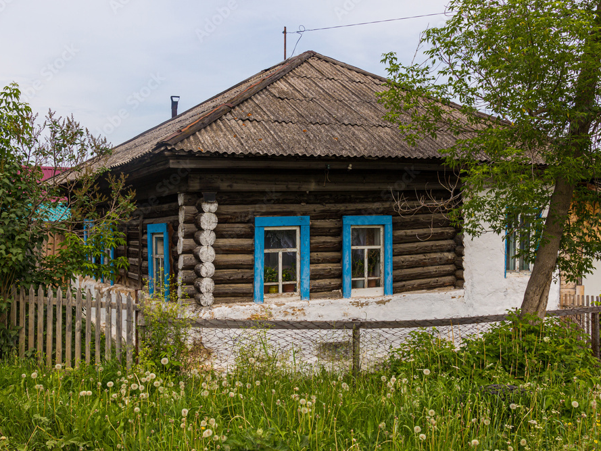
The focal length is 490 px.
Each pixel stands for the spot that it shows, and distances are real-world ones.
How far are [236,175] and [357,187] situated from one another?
199 centimetres

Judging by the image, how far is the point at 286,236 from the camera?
7.57 metres

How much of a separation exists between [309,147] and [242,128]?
102 cm

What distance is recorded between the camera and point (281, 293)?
7428 mm

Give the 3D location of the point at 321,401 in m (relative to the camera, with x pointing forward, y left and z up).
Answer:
(3.81, -0.16, -1.37)

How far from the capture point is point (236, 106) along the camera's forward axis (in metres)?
7.65

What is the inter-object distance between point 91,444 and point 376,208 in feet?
18.6

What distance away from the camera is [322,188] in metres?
7.55

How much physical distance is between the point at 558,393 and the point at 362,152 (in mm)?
4122

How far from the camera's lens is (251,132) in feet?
23.0

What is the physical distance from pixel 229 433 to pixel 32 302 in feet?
10.6

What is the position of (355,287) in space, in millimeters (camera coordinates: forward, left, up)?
(8041, -902, -1013)

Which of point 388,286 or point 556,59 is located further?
point 388,286

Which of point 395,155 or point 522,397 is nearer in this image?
point 522,397

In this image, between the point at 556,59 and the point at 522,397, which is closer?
the point at 522,397

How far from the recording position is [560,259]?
6257 mm

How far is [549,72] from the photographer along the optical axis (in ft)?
17.3

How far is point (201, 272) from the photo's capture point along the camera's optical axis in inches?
267

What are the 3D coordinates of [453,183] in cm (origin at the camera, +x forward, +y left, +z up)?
(869, -273, 75)

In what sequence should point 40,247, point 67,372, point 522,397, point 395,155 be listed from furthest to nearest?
point 395,155, point 40,247, point 67,372, point 522,397

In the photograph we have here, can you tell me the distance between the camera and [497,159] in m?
5.73

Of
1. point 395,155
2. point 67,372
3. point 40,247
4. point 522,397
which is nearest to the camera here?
point 522,397

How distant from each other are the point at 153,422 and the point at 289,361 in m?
2.89
